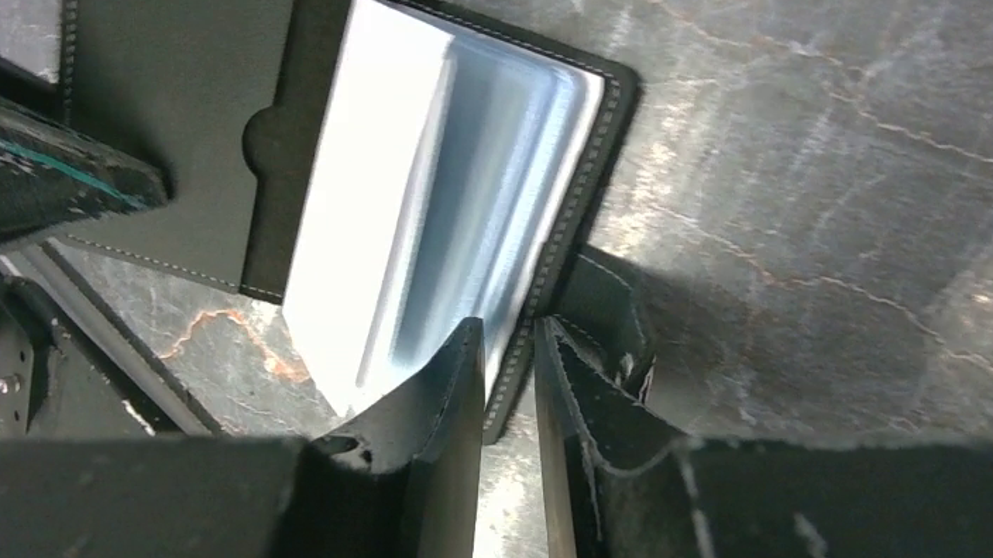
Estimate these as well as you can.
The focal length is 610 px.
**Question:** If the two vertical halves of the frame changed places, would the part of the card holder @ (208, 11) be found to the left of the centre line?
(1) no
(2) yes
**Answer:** (1)

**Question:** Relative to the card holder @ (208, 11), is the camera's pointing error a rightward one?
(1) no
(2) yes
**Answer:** (2)

